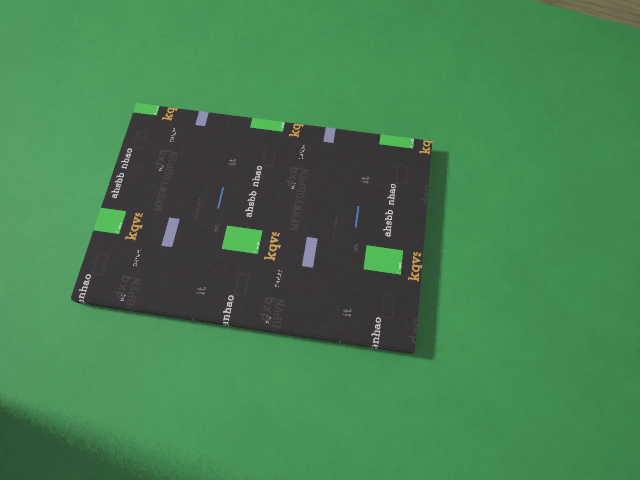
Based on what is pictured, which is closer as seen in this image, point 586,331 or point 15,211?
point 586,331

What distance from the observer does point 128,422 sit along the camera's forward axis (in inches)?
10.33

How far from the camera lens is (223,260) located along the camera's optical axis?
28.4 cm

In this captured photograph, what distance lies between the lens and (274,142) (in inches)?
12.27

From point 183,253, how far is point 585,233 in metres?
0.245

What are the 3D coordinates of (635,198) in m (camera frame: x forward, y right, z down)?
(0.307, 0.200, -0.026)

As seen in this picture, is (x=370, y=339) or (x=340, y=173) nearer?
(x=370, y=339)

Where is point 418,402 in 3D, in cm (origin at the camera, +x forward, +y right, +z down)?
(26.5, 5.4, 8.9)

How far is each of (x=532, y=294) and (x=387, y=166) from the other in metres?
0.116

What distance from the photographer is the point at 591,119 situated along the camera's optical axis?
328 millimetres

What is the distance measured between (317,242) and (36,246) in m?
0.173

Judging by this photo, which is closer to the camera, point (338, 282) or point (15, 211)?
point (338, 282)

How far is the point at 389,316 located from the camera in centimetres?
27.3

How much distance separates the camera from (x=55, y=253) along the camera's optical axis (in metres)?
0.296

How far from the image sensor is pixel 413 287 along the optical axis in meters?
0.278

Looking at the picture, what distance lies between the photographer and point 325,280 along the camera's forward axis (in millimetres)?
280

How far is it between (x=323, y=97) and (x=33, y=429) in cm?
26.5
